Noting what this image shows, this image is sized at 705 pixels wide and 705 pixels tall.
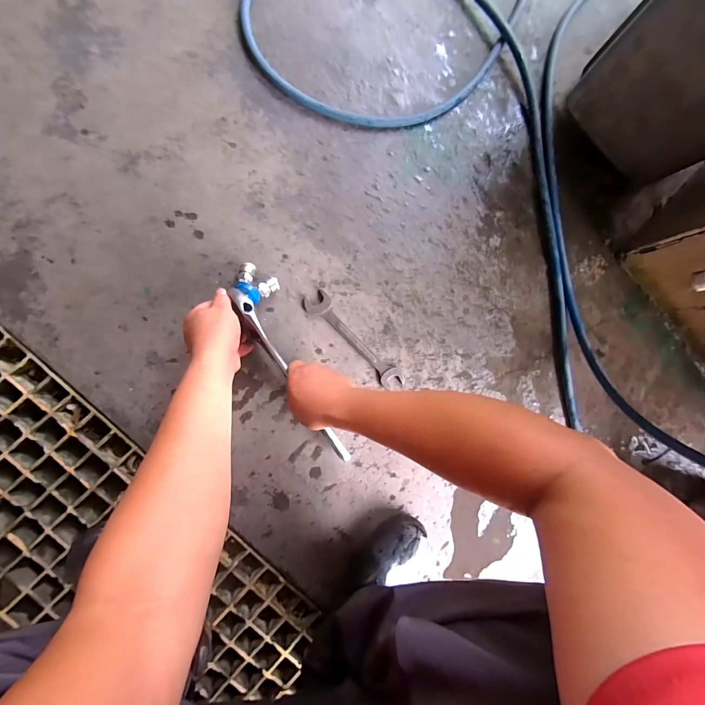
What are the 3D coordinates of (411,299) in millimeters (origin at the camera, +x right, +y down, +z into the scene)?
(97, -87, 572)

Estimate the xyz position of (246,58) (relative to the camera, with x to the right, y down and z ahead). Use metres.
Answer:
(-0.162, -0.450, 0.533)

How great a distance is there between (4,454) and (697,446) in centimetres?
115.8

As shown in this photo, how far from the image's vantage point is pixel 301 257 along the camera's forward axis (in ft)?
1.79

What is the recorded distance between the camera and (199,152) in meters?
0.53

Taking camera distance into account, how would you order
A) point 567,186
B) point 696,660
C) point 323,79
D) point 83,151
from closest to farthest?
point 696,660
point 83,151
point 323,79
point 567,186

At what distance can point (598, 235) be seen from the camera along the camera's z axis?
2.054 feet

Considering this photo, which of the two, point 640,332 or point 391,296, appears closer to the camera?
point 391,296

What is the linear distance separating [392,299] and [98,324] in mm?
439

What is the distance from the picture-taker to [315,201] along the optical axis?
548 millimetres

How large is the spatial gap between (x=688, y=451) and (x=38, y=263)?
0.89 meters

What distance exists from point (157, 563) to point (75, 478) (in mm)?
343

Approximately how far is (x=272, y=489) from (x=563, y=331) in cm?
55.4

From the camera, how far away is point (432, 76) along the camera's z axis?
1.901 ft

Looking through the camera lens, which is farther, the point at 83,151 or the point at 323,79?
the point at 323,79

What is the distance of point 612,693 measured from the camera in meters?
0.14

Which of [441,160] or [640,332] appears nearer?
[441,160]

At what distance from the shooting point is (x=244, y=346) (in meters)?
0.51

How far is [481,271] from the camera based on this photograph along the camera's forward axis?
590 mm

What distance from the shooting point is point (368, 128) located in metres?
0.56

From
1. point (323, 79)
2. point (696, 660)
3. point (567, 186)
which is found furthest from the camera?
point (567, 186)

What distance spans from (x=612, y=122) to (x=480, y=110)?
207mm

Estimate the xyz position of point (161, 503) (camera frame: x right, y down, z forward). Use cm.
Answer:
(-15.9, 12.6, 29.1)
